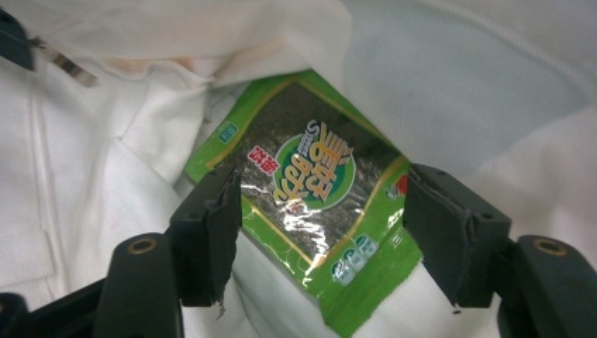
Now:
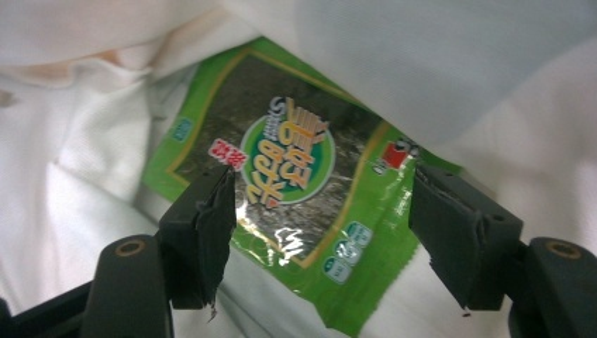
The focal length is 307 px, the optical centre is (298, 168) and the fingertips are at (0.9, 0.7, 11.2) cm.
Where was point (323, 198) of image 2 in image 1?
[339, 211]
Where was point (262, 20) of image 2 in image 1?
[314, 56]
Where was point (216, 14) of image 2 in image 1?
[276, 45]
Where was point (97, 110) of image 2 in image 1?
[166, 103]
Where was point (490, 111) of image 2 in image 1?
[490, 162]
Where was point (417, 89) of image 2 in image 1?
[433, 133]
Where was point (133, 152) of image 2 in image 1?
[182, 144]
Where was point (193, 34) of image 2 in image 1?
[253, 57]
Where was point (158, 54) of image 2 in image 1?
[221, 68]
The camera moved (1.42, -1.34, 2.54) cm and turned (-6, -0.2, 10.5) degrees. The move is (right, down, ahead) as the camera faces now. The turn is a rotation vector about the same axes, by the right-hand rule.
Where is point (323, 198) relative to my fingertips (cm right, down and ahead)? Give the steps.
Same point in image 1: (339, 211)
Lens distortion: small
With the camera's turn undone = (339, 211) rotated by (6, 0.2, -10.5) degrees = (344, 171)
Disparity in y = 171 − 198 = -27 px
Pixels from centre = 171 − 168 = 3 px
Depth = (focal length × move down − pixels from centre × move ahead) ÷ disparity = (307 × (-1.34) − 3 × 2.54) ÷ (-27) = (-411.38 − 7.62) ÷ (-27) = -419 ÷ (-27) = 15.5 cm
Right of the camera = (x − centre x) × depth ÷ focal length = (323 − 298) × 15.5 ÷ 307 = 1.3 cm
Down from the camera = (y − centre y) × depth ÷ focal length = (198 − 168) × 15.5 ÷ 307 = 1.5 cm
Offset = (right, down, depth) − fingertips = (1.3, 1.5, 15.5) − (0.9, 0.7, 11.2) = (0.4, 0.8, 4.3) cm
Between the fingers? no
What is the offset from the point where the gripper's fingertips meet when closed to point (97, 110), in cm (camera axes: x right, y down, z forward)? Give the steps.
Same point in image 1: (166, 103)
Lens distortion: small
With the camera's turn undone = (166, 103) rotated by (6, 0.2, -10.5) degrees = (151, 95)
Disparity in x = 151 − 97 = 54 px
Pixels from centre = 151 − 298 = -147 px
Depth = (focal length × move right − pixels from centre × move ahead) ÷ disparity = (307 × 1.42 − (-147) × 2.54) ÷ 54 = (435.94 − (-373.38)) ÷ 54 = 809.32 ÷ 54 = 15.0 cm
Right of the camera = (x − centre x) × depth ÷ focal length = (97 − 298) × 15.0 ÷ 307 = -9.8 cm
Down from the camera = (y − centre y) × depth ÷ focal length = (110 − 168) × 15.0 ÷ 307 = -2.8 cm
Offset = (right, down, depth) − fingertips = (-9.8, -2.8, 15.0) − (0.9, 0.7, 11.2) = (-10.7, -3.5, 3.8) cm
Between the fingers? no
